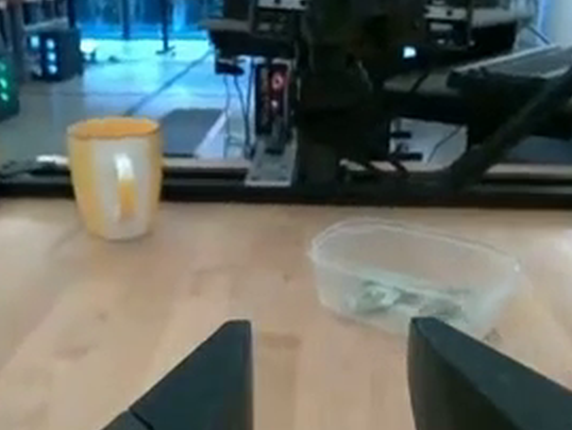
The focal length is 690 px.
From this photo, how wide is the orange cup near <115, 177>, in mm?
82

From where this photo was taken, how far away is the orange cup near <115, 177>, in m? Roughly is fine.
0.61

